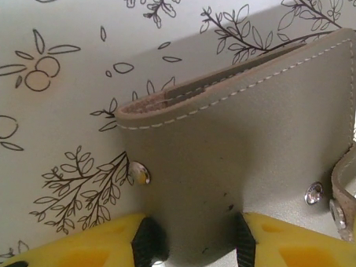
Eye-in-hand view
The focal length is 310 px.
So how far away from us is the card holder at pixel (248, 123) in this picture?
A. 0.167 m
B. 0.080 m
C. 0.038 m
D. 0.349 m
B
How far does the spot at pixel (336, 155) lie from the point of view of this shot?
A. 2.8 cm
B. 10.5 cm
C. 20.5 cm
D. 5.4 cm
B
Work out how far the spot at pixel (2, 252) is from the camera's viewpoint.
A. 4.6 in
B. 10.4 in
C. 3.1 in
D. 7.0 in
C
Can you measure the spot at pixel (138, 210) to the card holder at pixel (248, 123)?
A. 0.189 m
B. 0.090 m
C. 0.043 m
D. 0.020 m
C
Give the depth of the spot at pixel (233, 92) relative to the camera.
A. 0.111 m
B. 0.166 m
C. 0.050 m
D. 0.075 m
D
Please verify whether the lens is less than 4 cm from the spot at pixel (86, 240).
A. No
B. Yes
A
